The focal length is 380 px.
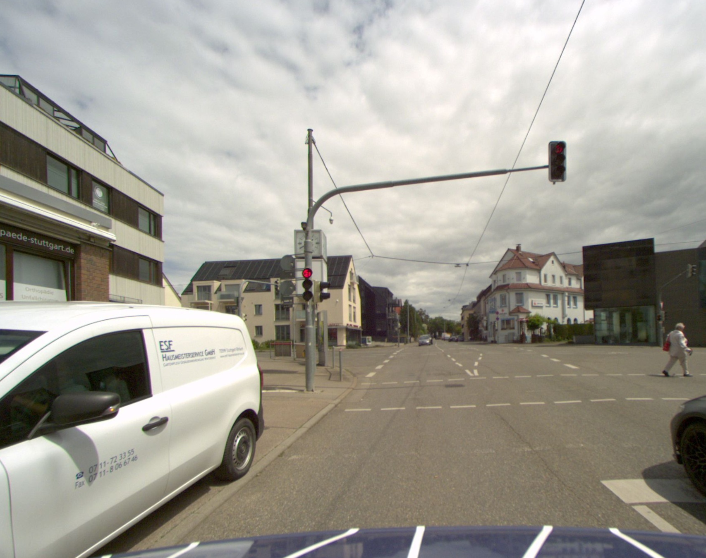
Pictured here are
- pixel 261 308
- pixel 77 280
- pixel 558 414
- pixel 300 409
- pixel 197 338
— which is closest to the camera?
pixel 197 338

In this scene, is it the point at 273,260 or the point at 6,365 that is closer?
the point at 6,365

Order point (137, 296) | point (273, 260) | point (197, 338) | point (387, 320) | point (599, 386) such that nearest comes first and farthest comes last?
1. point (197, 338)
2. point (599, 386)
3. point (137, 296)
4. point (273, 260)
5. point (387, 320)

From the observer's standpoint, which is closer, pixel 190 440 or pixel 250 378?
pixel 190 440

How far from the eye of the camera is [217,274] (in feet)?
187

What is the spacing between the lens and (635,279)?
102ft

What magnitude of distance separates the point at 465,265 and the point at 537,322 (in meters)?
19.3

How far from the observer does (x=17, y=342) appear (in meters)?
2.64

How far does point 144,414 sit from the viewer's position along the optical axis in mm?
2960

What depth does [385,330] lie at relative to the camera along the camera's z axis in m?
65.0

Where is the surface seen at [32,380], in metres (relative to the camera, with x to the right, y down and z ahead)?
(-1.70, 0.58, 2.34)

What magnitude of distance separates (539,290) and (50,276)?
165 feet

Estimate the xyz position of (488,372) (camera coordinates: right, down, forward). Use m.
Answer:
(5.07, 3.41, 13.01)

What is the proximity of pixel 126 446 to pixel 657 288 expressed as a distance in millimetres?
40125

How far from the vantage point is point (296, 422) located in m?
6.94

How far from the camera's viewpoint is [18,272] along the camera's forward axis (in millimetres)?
9069

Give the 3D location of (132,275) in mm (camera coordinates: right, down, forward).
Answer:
(-12053, 61, 24310)

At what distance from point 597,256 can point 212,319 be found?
45.7m

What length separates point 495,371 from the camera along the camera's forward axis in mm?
13232

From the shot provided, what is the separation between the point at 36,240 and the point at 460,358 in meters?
17.4

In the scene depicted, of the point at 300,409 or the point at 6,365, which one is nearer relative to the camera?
the point at 6,365

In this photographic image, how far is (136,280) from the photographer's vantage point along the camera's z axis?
24542mm

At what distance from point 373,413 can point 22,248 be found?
7.63 metres
